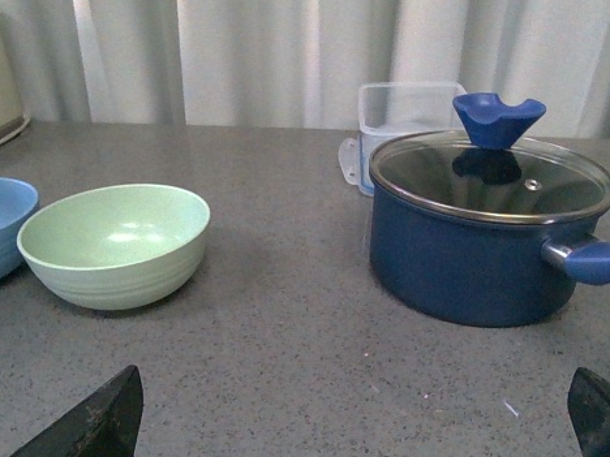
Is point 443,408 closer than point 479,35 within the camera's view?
Yes

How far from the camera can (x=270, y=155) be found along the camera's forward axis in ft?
2.271

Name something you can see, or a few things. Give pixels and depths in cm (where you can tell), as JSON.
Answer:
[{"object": "glass lid", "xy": [433, 179]}, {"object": "pot", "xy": [459, 272], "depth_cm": 34.6}]

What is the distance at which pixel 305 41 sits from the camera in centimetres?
74.8

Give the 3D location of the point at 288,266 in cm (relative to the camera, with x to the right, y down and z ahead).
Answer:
(-1.4, 3.2, 44.0)

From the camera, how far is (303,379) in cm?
31.9

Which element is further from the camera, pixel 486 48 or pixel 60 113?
pixel 60 113

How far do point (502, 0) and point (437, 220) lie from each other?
19.52 inches

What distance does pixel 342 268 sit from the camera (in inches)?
17.16

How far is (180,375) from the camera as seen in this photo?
321mm

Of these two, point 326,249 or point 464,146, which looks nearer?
point 464,146

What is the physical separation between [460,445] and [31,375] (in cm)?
26.3

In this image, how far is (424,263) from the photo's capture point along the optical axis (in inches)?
14.13

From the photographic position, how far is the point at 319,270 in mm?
436

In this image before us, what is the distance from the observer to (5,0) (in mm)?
748

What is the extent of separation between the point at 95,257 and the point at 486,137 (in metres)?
0.318

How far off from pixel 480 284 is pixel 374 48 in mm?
495

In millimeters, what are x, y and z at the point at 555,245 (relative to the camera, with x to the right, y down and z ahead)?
(157, 11, 323)
